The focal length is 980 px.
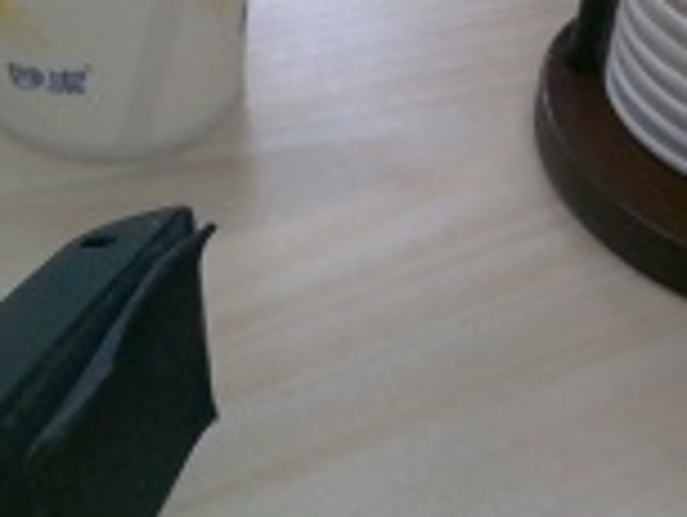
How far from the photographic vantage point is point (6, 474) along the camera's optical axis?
0.217 ft

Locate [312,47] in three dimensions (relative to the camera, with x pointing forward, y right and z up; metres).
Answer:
(0.229, -0.007, 0.050)

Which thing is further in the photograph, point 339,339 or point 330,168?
point 330,168

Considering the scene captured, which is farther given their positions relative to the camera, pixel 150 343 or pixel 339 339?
pixel 339 339

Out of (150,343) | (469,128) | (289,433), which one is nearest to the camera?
(150,343)

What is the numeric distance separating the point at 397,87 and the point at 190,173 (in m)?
0.05

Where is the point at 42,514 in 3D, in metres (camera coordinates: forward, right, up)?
(0.069, -0.019, -0.017)

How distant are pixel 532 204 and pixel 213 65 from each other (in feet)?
0.22

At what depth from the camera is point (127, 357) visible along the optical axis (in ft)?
0.27

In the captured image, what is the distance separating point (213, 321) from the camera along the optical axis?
17.1cm

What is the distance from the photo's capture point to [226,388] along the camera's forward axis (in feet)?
0.53

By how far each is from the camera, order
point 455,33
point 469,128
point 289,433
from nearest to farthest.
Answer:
point 289,433 → point 469,128 → point 455,33

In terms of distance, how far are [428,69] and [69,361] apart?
162mm

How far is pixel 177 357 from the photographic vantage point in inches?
3.63

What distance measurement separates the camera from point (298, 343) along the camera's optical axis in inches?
6.57

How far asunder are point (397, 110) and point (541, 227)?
0.148 ft

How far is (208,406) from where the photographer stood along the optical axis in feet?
0.34

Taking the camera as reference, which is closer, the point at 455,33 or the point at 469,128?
the point at 469,128

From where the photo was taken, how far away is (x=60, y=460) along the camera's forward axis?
0.07 meters

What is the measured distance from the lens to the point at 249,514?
0.14 m

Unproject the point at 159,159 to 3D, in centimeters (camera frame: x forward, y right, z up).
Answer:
(19.9, -3.6, 2.0)

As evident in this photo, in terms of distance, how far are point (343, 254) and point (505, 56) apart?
0.08 metres

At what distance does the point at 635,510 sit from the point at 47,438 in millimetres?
102
